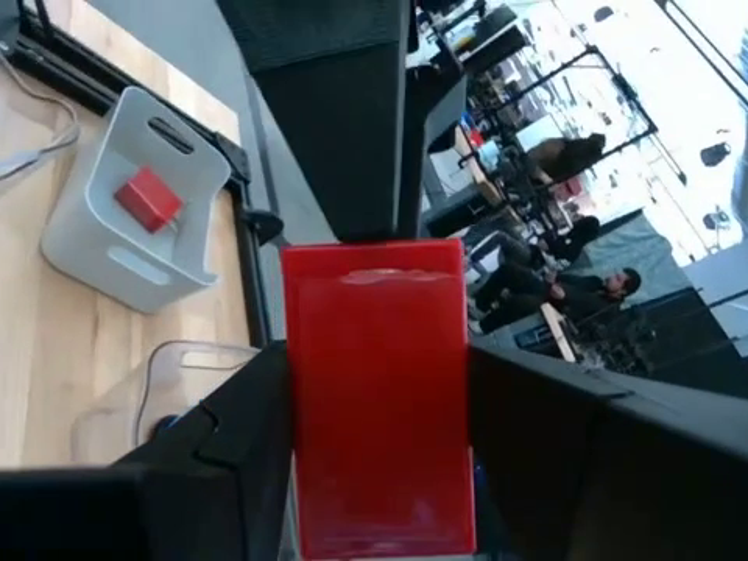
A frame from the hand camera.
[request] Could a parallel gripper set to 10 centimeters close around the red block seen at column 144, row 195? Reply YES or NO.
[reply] YES.
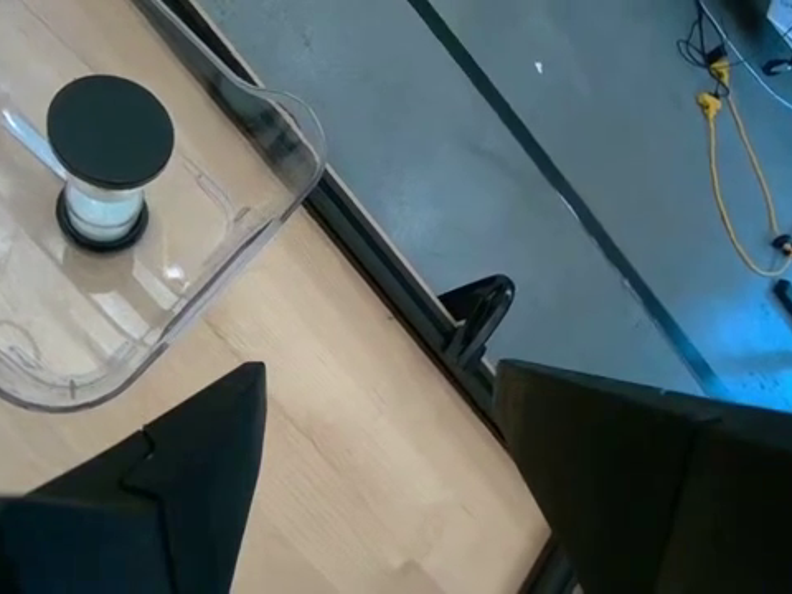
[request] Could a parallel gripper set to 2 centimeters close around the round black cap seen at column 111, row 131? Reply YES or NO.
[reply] NO.
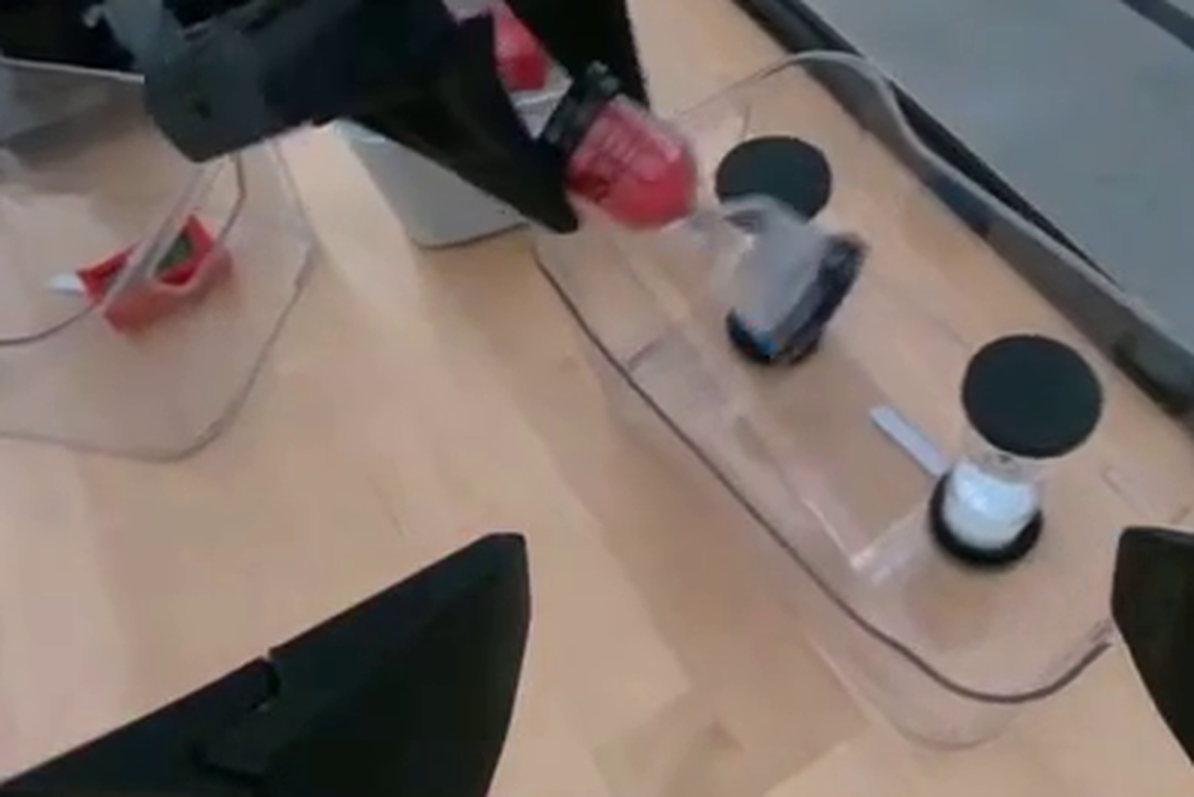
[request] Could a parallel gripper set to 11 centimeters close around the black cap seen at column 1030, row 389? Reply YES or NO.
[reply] YES.
